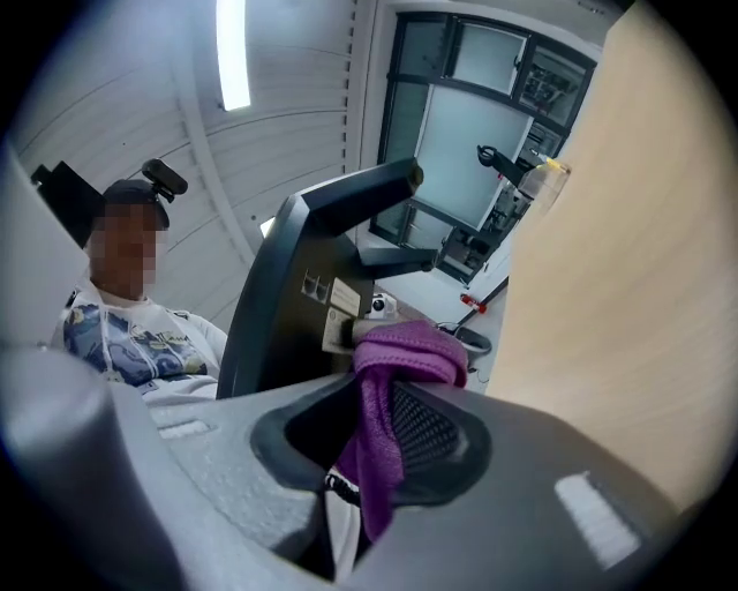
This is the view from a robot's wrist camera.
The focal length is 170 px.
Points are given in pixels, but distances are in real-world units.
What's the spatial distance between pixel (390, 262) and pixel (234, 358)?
0.5 feet
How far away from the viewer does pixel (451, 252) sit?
8.8 feet
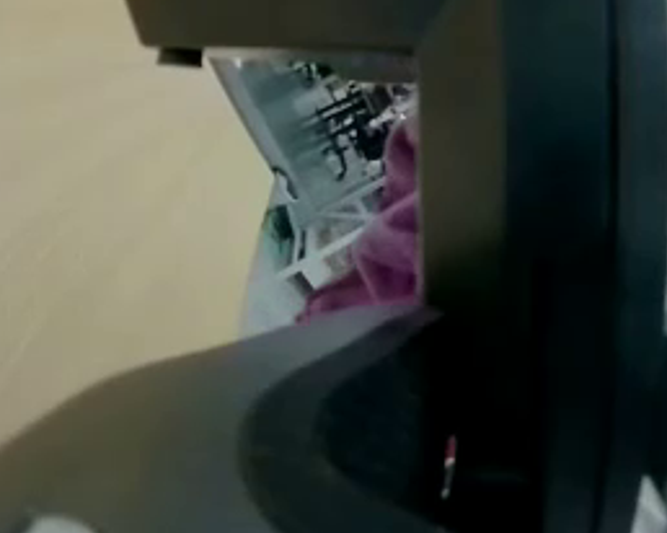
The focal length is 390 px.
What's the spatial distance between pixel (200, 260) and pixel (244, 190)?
0.8 feet
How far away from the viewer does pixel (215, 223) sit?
1.9 feet
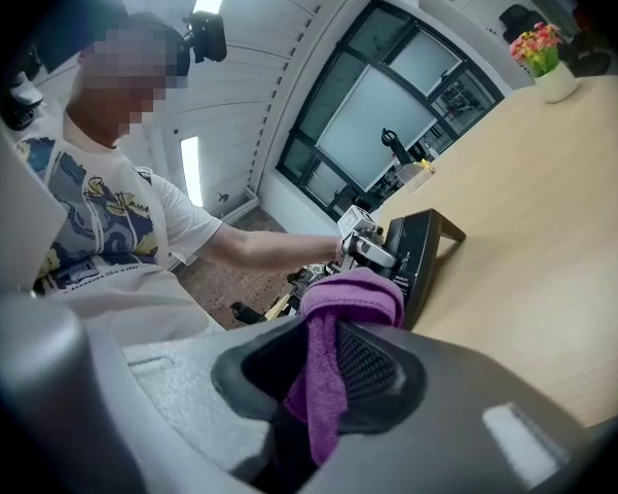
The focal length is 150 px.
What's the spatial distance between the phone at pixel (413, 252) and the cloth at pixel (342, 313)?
0.6 feet
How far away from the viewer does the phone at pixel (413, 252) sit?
0.7 feet
